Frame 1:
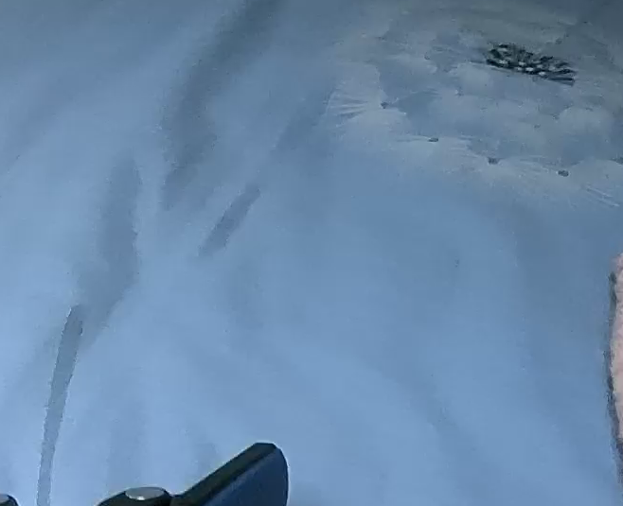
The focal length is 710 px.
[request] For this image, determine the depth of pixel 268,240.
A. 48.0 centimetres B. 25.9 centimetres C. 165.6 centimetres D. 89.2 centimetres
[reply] B. 25.9 centimetres
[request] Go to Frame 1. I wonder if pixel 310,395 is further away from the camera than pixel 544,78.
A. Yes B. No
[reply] B. No
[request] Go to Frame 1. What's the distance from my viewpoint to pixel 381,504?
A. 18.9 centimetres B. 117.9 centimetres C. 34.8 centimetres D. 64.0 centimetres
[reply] A. 18.9 centimetres
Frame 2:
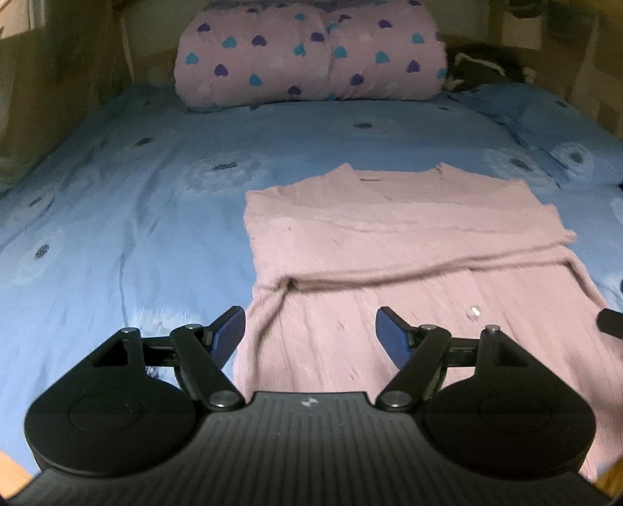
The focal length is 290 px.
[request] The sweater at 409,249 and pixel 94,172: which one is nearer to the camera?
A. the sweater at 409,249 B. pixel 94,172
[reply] A. the sweater at 409,249
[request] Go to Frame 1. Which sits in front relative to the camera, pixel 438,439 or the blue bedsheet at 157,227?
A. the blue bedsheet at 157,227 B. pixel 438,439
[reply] B. pixel 438,439
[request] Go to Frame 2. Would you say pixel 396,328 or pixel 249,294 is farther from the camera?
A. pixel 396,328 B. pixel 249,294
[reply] B. pixel 249,294
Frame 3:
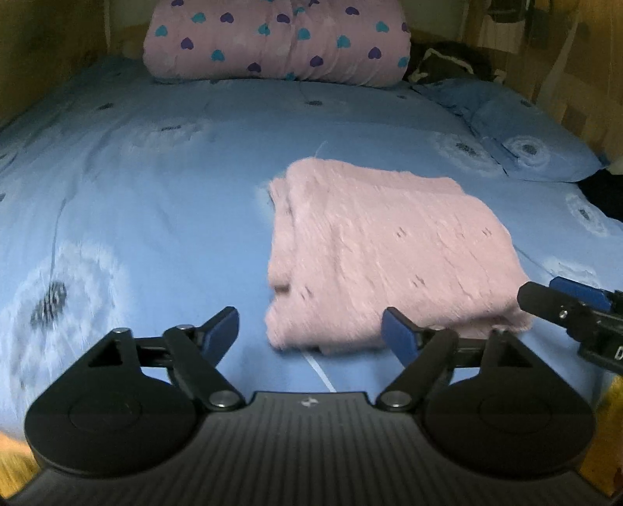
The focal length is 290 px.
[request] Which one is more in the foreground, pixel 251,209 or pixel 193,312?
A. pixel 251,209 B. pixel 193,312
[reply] B. pixel 193,312
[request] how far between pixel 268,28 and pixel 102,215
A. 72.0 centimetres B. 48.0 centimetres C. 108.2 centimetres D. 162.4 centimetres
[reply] A. 72.0 centimetres
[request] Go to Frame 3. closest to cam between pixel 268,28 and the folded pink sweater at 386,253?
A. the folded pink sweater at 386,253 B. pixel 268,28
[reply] A. the folded pink sweater at 386,253
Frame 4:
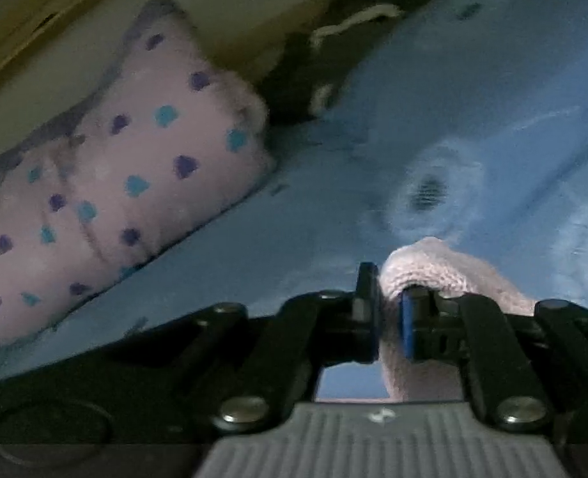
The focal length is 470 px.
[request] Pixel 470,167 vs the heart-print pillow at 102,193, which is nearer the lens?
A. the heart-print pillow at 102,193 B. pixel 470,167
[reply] B. pixel 470,167
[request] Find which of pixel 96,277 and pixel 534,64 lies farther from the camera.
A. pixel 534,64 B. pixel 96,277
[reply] B. pixel 96,277
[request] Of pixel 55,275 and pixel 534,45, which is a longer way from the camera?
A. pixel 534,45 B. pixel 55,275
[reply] B. pixel 55,275
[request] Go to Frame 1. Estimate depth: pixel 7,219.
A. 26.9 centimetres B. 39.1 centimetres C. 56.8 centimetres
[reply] A. 26.9 centimetres
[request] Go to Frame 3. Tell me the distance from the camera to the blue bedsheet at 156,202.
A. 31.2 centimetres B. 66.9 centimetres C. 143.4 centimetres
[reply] A. 31.2 centimetres
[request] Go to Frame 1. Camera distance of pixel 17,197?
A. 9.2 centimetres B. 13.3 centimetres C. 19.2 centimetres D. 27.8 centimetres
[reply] D. 27.8 centimetres
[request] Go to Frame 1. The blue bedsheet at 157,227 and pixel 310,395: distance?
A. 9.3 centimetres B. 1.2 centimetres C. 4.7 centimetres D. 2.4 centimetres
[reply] A. 9.3 centimetres
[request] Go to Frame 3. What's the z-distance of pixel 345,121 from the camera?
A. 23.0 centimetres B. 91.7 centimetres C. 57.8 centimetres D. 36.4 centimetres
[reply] C. 57.8 centimetres
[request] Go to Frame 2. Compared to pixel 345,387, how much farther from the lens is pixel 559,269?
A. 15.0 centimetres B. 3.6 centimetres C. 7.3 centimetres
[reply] C. 7.3 centimetres
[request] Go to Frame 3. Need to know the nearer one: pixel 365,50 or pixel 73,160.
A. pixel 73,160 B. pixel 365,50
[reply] A. pixel 73,160
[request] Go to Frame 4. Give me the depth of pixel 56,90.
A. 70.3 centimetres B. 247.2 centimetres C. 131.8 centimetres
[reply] C. 131.8 centimetres
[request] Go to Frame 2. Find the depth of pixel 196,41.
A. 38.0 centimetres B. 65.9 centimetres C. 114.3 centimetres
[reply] B. 65.9 centimetres
